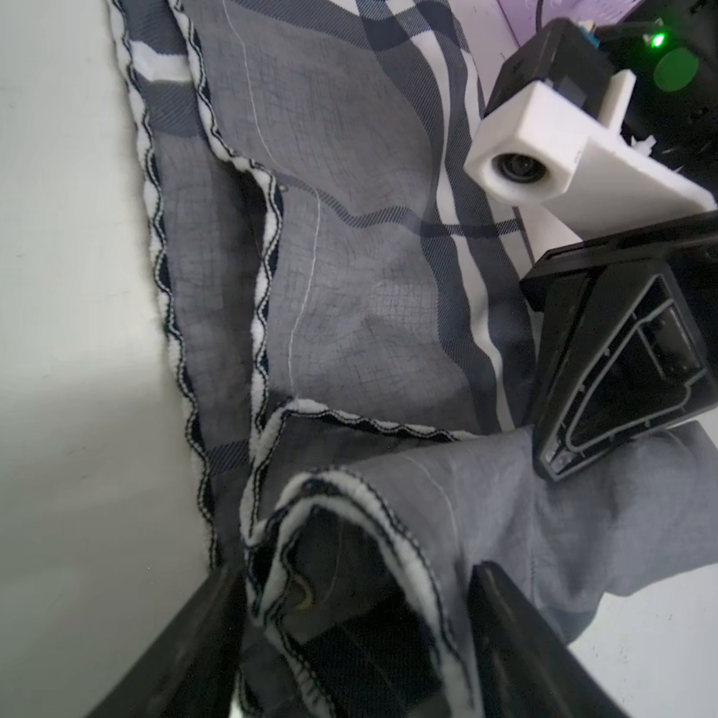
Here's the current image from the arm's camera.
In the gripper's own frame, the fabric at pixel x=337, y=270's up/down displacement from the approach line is 4.8 cm up.
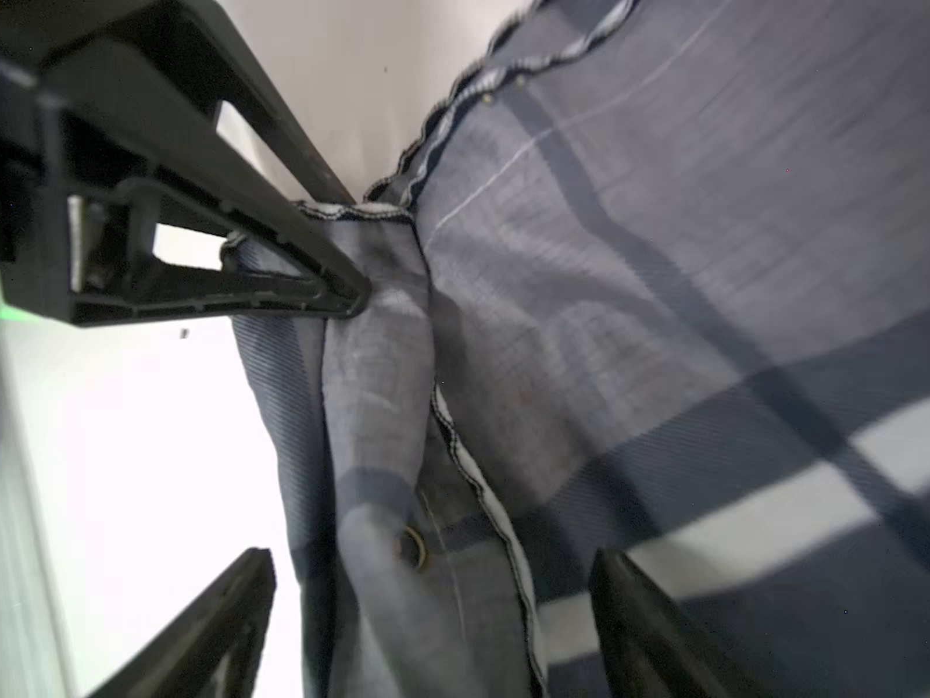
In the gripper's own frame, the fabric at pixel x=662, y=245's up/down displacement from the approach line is 6.4 cm up.
